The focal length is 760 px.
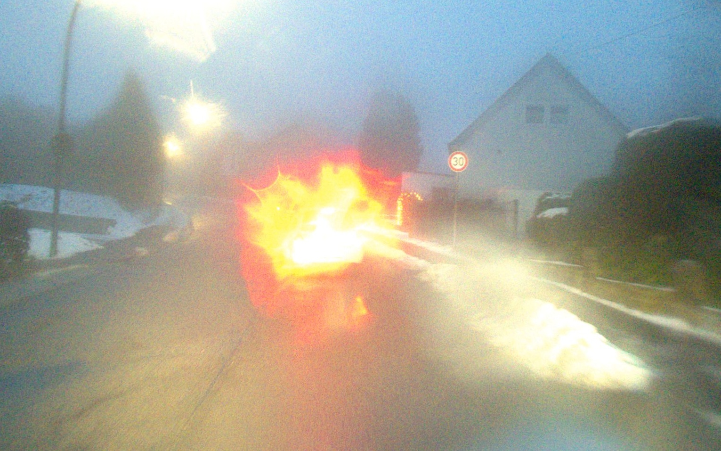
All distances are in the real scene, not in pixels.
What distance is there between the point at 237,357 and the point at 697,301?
5442mm

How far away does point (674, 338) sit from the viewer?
8381 mm

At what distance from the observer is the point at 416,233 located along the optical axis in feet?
102

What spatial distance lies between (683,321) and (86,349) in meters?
6.93

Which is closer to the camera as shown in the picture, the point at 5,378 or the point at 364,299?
the point at 5,378

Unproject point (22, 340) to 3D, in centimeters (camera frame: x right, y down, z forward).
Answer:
(-376, 121, 858)

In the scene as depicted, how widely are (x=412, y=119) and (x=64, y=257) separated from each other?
1039 cm

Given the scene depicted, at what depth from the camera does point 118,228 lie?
29321mm

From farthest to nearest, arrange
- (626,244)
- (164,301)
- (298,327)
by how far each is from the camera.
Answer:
(164,301) → (626,244) → (298,327)

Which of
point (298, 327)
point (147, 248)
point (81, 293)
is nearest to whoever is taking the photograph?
point (298, 327)

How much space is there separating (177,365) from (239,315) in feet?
10.7

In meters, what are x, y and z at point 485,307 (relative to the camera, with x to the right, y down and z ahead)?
(1.78, 1.11, 10.75)

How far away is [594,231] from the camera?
1249 centimetres

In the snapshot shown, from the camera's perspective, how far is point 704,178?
9.43 m

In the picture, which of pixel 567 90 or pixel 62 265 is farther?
pixel 567 90

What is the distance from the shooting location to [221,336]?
8.98 m

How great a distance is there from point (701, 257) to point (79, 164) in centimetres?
3157

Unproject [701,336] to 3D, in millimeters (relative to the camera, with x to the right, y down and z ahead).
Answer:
(3871, 1200, 8576)

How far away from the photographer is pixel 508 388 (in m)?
6.46

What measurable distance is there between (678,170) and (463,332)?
11.5ft

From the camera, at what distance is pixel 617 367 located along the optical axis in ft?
21.5

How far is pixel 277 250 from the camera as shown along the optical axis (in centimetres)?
1592

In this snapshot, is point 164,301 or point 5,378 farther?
point 164,301
